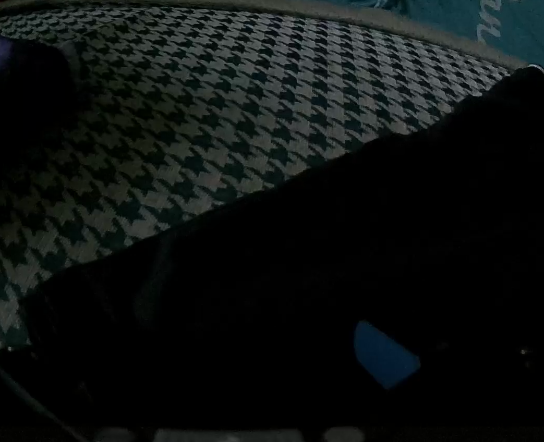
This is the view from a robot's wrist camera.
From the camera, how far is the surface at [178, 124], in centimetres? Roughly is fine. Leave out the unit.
25
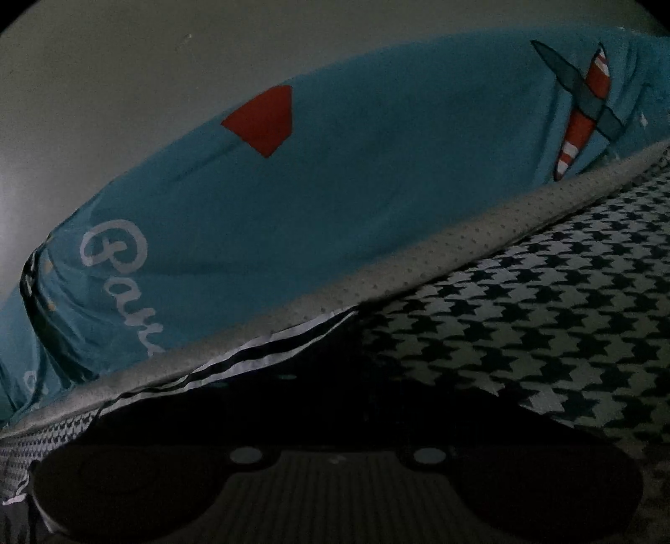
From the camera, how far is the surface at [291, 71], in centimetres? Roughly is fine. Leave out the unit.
26
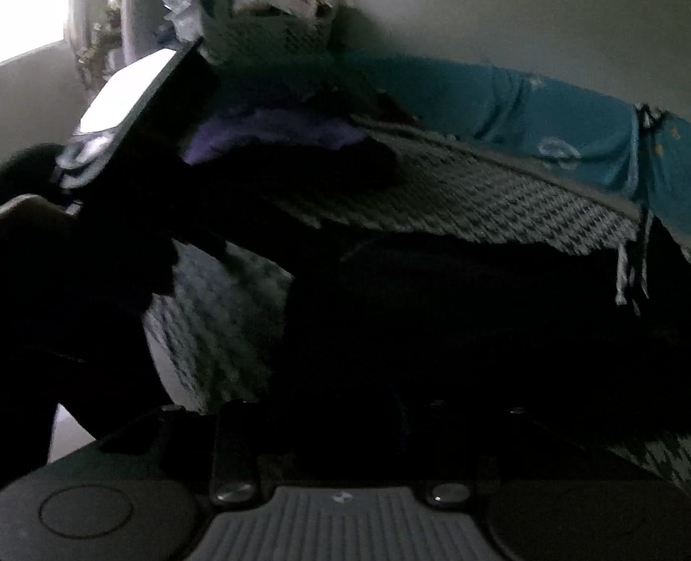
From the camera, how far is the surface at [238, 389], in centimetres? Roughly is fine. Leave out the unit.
25
